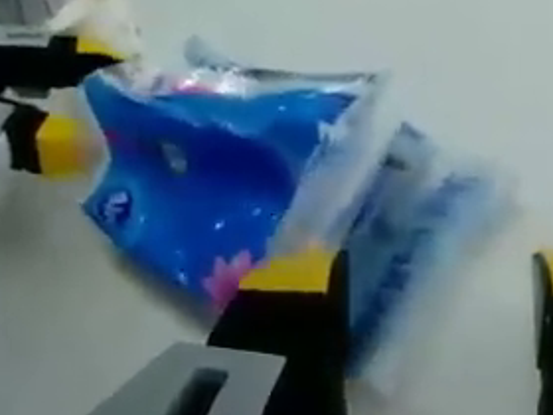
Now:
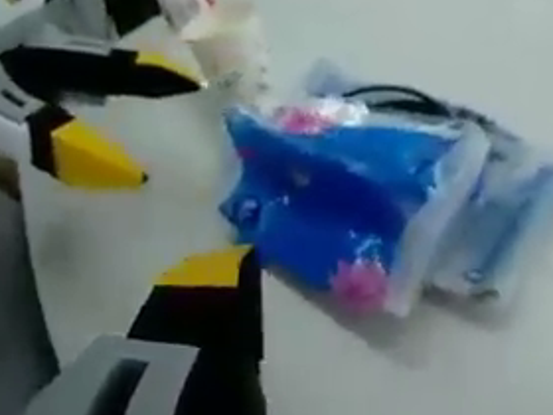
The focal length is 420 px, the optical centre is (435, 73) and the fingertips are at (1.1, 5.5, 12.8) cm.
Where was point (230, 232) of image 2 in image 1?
[99, 235]
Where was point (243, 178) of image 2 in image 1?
[111, 167]
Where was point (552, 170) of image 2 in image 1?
[462, 184]
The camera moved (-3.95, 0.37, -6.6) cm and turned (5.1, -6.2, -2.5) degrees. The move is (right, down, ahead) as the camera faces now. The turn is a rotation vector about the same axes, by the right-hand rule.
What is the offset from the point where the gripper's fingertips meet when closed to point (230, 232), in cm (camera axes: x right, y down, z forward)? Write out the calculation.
Same point in image 1: (99, 235)
Lens distortion: too large to triangulate
Depth by eye ≈ 22.9 cm
Right of the camera ≈ -13.0 cm
Down from the camera ≈ 10.1 cm
From the fingertips = (right, down, depth) - fingertips = (-13.0, 10.1, 22.9) - (1.1, 5.5, 12.8) = (-14.1, 4.6, 10.1) cm
Would the fingertips close on that exact spot? no
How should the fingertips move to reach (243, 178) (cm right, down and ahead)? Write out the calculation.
Same point in image 1: (111, 167)
Lens distortion: too large to triangulate
Depth by eye ≈ 22.4 cm
Right of the camera ≈ -11.3 cm
Down from the camera ≈ 6.2 cm
From the fingertips = (right, down, depth) - fingertips = (-11.3, 6.2, 22.4) - (1.1, 5.5, 12.8) = (-12.4, 0.7, 9.6) cm
Would the fingertips close on that exact spot? no
